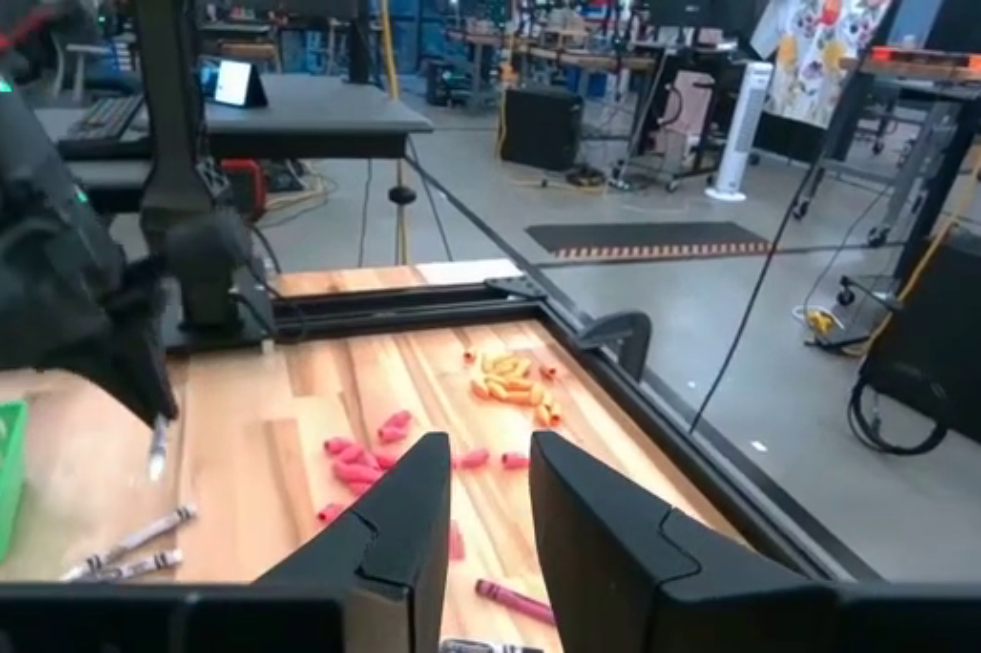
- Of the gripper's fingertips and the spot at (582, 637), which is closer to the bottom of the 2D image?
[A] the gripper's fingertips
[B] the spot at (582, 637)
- B
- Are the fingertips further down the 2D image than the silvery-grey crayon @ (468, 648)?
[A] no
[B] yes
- A
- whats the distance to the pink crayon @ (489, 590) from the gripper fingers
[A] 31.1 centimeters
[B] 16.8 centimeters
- A
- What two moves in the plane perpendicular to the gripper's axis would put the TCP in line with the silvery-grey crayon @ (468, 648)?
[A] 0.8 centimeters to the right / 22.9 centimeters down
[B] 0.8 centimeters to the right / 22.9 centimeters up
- A
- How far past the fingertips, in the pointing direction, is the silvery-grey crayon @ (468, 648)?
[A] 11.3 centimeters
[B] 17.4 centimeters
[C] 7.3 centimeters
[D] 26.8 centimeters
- B
